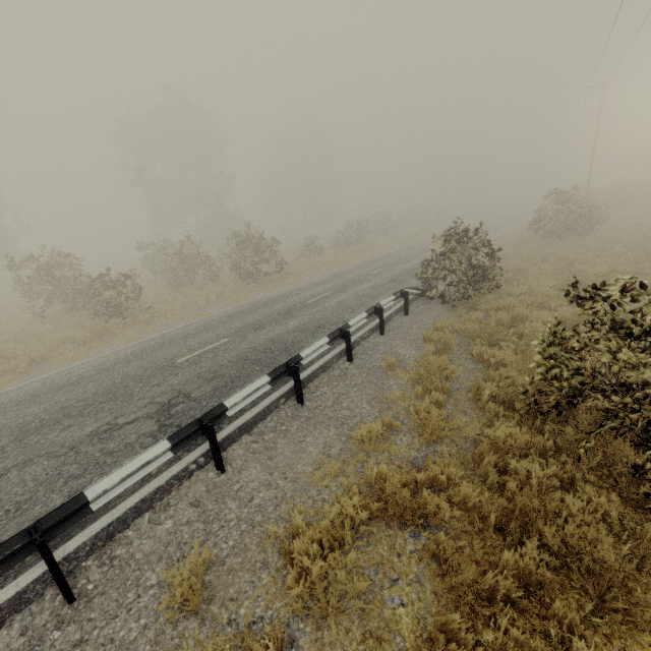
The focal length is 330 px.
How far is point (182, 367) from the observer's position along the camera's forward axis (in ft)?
27.5

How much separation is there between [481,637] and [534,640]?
16.2 inches

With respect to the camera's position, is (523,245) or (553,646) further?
(523,245)

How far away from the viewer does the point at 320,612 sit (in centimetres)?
301

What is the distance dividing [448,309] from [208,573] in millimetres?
10018

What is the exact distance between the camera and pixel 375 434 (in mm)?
4898

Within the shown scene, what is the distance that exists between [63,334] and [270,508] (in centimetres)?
1401

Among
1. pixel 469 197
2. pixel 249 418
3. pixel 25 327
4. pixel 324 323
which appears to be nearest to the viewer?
pixel 249 418

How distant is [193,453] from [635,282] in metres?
6.68

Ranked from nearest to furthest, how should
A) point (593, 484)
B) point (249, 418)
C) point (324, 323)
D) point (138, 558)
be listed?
1. point (138, 558)
2. point (593, 484)
3. point (249, 418)
4. point (324, 323)

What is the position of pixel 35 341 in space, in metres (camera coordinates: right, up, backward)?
(-12.07, -0.66, -13.53)

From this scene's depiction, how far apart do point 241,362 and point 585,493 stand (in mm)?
6950

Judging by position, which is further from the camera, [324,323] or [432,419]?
[324,323]

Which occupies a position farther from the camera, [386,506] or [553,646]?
[386,506]

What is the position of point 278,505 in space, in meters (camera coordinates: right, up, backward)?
(-0.63, -2.38, -4.31)

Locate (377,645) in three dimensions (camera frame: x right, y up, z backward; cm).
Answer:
(46, -279, -284)

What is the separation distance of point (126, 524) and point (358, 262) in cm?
2053

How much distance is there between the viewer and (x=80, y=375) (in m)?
8.78

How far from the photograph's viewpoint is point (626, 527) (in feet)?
10.9

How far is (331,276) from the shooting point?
1891 cm

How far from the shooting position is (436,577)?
3.35 metres

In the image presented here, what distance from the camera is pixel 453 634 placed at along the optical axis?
2.80m
